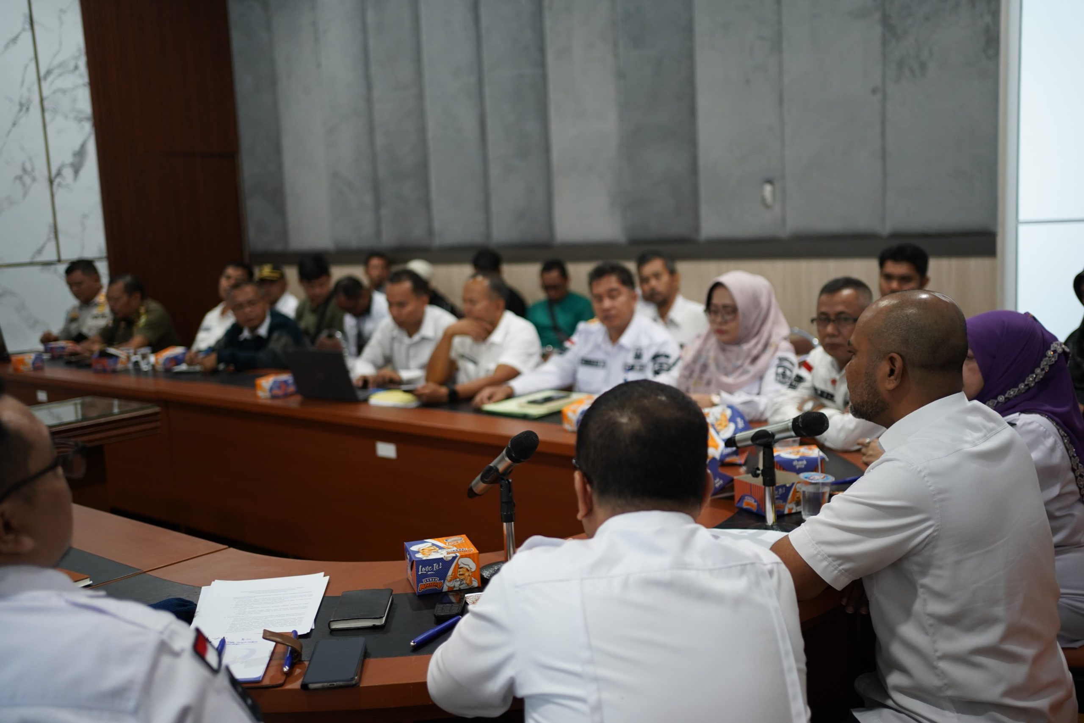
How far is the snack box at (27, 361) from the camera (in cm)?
525.0
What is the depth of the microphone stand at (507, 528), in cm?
177.6
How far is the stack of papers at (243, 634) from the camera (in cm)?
167.2
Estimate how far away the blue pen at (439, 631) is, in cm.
156.2
